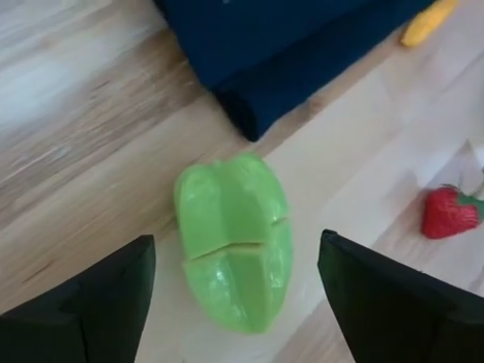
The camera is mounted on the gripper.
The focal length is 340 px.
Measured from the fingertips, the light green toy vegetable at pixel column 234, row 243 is 2 cm away.
